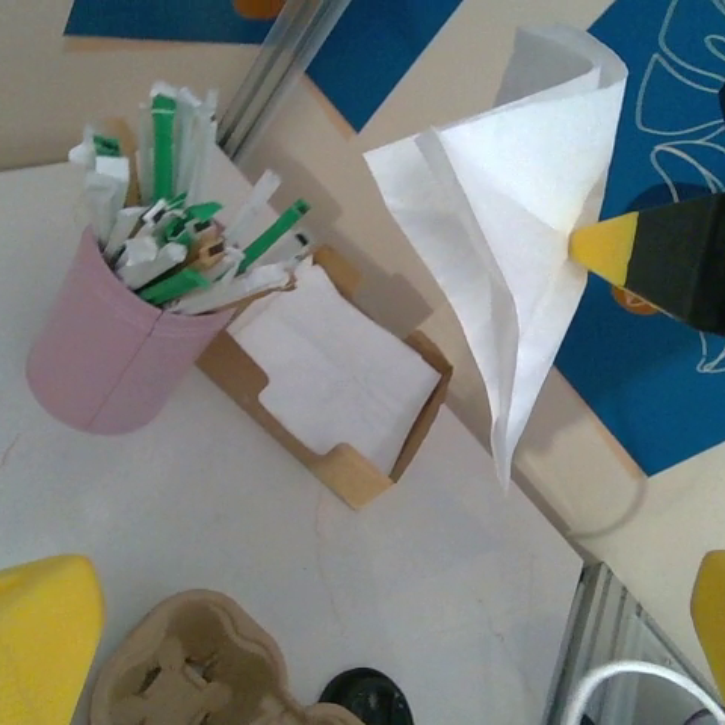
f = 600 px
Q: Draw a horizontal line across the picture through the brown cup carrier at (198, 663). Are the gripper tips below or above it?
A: above
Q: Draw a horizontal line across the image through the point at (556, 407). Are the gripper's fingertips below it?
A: yes
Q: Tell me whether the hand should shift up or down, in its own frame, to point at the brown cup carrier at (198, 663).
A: down
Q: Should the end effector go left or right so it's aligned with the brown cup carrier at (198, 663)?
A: left
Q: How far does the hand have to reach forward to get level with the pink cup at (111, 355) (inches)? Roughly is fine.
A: 11 inches
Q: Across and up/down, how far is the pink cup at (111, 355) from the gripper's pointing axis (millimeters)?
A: left by 178 millimeters, then down by 87 millimeters
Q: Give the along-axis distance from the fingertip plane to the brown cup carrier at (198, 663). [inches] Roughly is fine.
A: 8 inches
